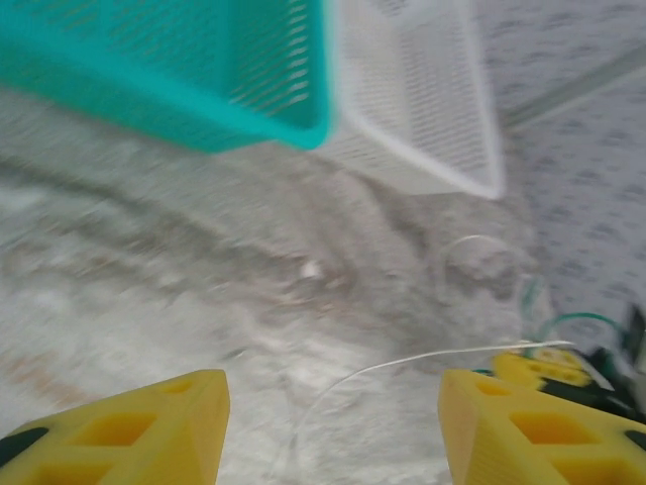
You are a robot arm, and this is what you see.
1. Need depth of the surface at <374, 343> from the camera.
About 397 mm
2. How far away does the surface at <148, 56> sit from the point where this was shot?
About 304 mm
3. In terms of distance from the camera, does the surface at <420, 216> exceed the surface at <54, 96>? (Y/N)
Y
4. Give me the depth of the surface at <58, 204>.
About 241 mm
